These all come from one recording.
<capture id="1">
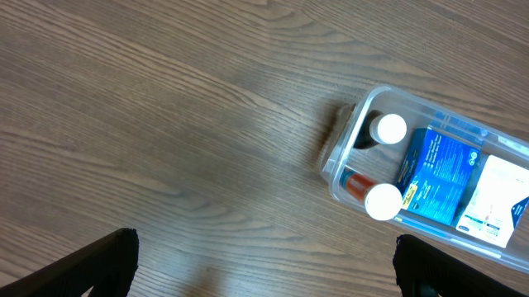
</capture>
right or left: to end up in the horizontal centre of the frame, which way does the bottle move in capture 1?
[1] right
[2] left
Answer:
[2]
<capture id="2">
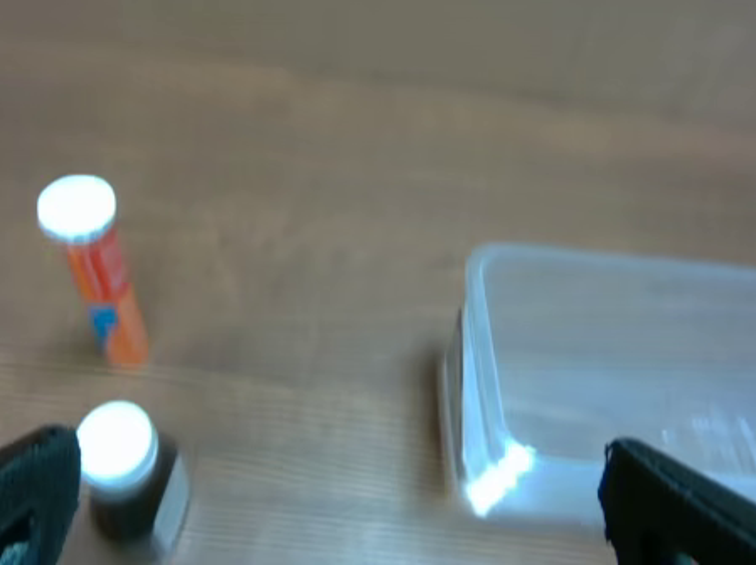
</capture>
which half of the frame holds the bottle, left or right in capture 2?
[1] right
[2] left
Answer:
[2]
